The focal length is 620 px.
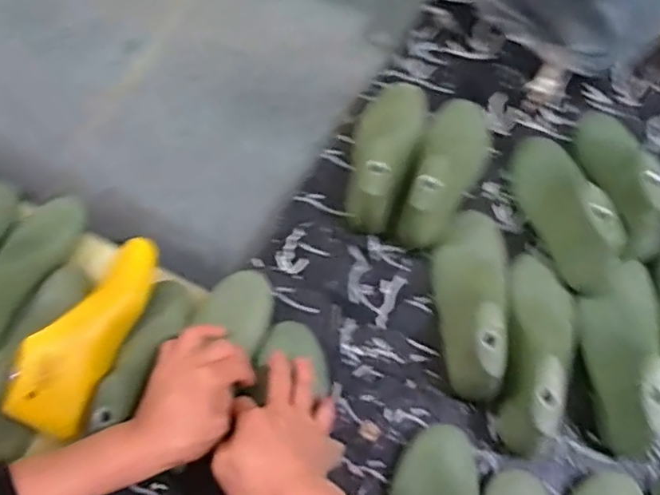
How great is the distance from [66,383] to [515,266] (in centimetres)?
45.3

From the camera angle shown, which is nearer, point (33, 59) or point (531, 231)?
point (531, 231)

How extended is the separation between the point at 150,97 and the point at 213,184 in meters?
0.166

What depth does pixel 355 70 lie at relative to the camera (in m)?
0.855

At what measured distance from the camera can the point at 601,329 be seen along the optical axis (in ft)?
1.976

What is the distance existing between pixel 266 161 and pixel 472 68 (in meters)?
0.291

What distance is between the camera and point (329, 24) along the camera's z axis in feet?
2.911

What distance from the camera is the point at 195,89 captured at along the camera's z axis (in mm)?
873

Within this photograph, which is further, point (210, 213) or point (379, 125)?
point (210, 213)

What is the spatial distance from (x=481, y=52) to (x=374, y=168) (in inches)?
11.09

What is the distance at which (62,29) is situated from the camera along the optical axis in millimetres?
882

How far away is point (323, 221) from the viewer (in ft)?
2.327

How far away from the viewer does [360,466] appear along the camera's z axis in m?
0.593

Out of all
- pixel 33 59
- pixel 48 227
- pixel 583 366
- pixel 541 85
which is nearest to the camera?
pixel 583 366

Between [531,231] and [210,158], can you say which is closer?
[531,231]

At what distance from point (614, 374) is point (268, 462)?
326 millimetres

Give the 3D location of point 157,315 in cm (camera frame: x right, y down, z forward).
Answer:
(-17.5, 6.9, 63.2)

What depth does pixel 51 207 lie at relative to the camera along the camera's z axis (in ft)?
2.302

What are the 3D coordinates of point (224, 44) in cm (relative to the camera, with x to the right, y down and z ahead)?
(-15.1, -29.2, 89.5)

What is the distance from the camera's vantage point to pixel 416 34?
0.833 metres

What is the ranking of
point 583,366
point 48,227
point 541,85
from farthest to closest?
point 541,85
point 48,227
point 583,366

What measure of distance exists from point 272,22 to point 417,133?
336mm

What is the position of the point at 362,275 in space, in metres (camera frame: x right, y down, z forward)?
(0.036, 0.030, 0.681)
